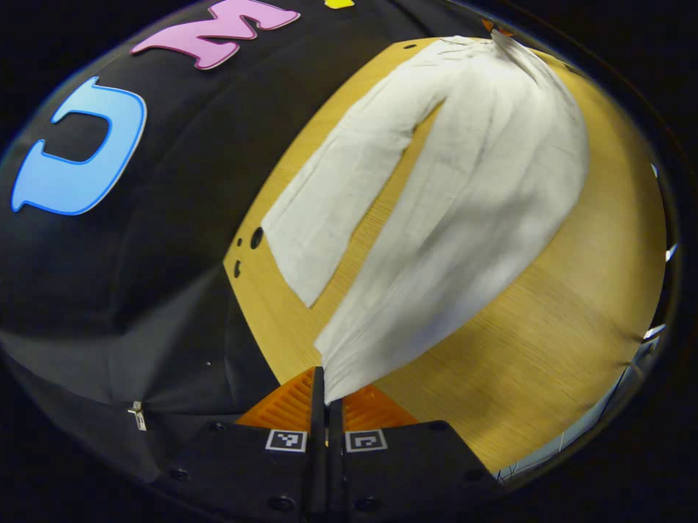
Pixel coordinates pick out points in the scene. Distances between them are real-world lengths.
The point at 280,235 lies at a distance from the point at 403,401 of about 13.9 in.
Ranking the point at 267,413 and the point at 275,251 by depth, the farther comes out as the point at 275,251.
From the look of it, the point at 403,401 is 7.3 in from the camera.
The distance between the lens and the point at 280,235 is 15.9 in.
